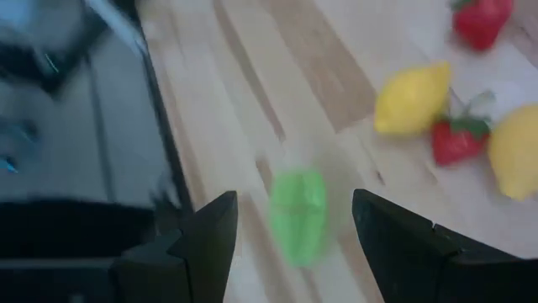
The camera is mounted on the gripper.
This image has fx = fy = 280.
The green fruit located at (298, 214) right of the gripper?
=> yes
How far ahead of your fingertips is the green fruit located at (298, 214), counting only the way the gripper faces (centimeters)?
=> It's 8.6 centimeters.
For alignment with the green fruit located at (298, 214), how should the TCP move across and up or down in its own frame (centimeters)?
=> The gripper should go 1.2 centimeters to the right and 6.2 centimeters down.
